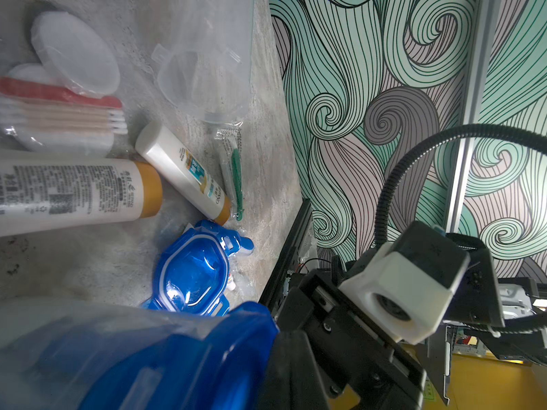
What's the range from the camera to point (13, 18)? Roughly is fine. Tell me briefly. Point (13, 18) sits about 13 centimetres away.
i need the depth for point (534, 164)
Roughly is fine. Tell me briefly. The camera is 52 centimetres from point (534, 164).
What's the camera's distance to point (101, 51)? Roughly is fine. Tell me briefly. About 16 centimetres.
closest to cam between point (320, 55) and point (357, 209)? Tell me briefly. It's point (320, 55).
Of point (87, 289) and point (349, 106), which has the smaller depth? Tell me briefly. That would be point (87, 289).
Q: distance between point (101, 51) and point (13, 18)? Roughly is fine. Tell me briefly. Just about 4 centimetres.
